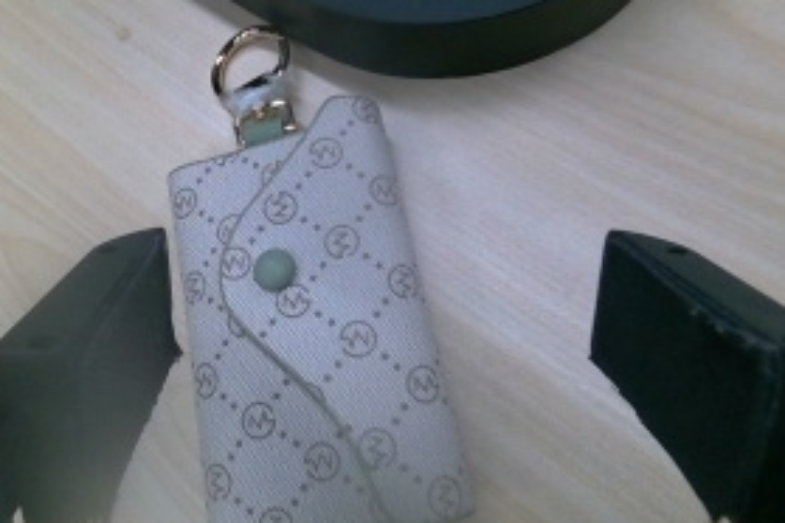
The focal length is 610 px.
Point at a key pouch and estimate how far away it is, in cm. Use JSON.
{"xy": [330, 451], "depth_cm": 14.1}
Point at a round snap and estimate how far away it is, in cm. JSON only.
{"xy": [274, 262], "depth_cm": 15.0}
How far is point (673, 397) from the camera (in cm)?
7.7
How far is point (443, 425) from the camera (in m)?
0.139
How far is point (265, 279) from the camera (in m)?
0.149
